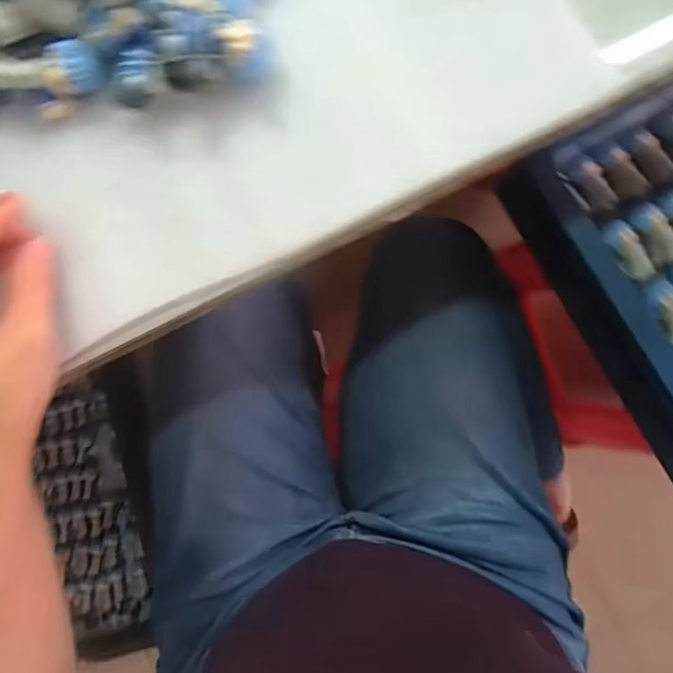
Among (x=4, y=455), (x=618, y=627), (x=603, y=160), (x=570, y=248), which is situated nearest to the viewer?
(x=4, y=455)

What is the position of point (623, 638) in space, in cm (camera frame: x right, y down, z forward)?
(44.0, 45.6, 90.5)

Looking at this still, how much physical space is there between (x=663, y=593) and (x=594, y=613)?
0.432ft

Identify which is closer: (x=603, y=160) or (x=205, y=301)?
(x=205, y=301)

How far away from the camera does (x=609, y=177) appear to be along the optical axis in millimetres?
482

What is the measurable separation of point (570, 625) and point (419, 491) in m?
0.14

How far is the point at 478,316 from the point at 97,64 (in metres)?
0.36

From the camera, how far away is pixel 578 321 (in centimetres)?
51.0

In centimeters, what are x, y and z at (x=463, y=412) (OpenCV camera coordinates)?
(10.2, 5.8, 44.7)

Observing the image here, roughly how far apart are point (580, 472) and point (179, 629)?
74.0 centimetres

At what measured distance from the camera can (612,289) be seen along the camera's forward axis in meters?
0.41

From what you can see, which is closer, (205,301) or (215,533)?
(205,301)

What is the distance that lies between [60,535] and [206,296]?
0.91m

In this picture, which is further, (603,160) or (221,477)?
(603,160)

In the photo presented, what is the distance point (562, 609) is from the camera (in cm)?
44.1

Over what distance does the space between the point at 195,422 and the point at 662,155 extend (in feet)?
1.53

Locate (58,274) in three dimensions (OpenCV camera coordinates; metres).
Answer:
(-0.148, -0.035, 0.275)

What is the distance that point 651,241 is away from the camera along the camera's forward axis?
0.47 meters

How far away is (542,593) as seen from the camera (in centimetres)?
43.6

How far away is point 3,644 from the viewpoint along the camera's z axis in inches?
10.79

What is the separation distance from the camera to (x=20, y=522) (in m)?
0.26

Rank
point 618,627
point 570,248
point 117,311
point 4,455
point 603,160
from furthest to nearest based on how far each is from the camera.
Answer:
point 618,627
point 603,160
point 570,248
point 117,311
point 4,455

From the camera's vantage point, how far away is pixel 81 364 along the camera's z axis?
0.28 metres
